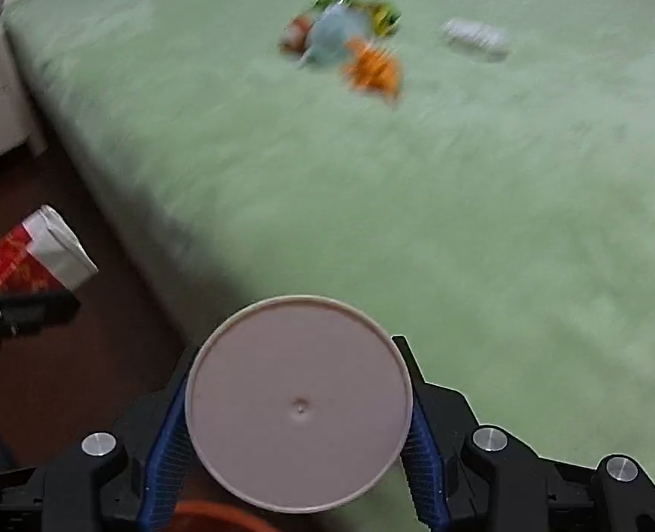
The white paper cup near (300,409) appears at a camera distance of 92 mm.
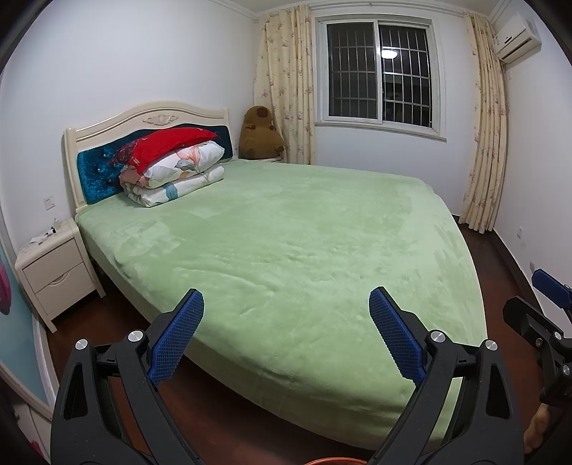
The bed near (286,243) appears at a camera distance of 622 mm.
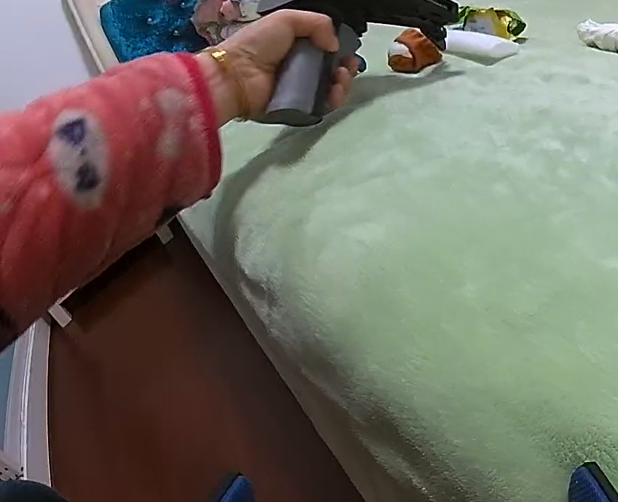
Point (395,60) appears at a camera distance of 431 mm.
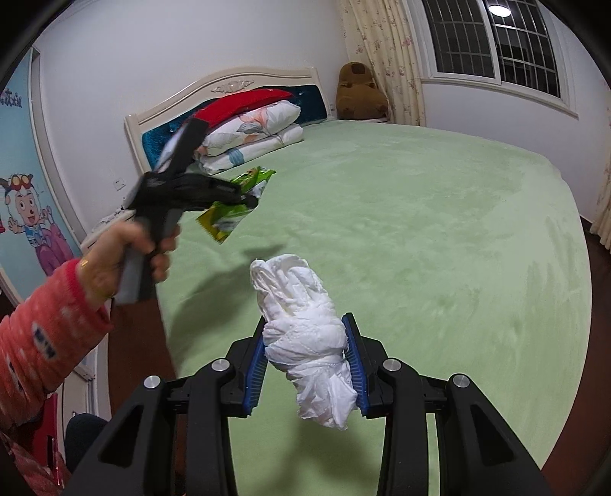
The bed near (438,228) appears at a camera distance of 366 mm.
